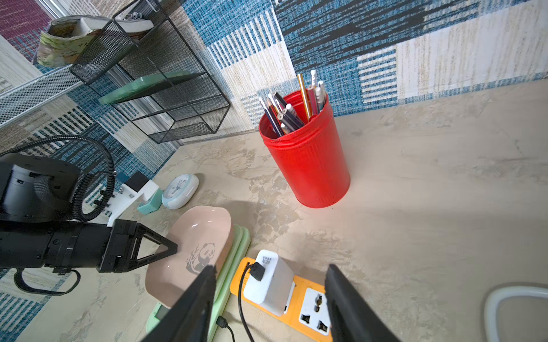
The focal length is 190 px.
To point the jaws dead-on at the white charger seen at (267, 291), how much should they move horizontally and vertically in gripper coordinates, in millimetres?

left: 5 mm / down: 112 mm

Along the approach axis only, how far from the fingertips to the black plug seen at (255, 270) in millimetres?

78 mm

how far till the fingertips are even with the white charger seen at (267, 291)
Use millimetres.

66 mm

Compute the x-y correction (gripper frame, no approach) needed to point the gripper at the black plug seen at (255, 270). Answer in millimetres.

left: 18 mm / down: 96 mm

